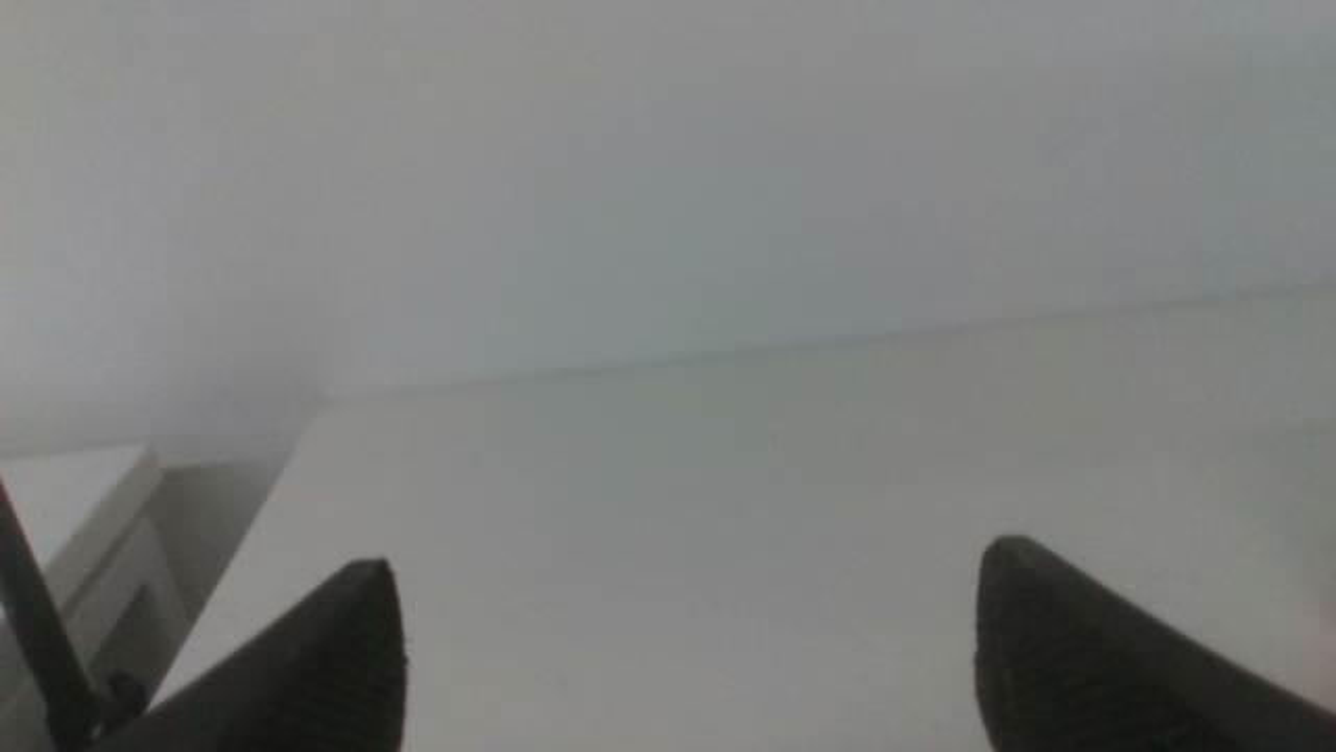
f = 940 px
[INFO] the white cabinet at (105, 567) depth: 576 mm.
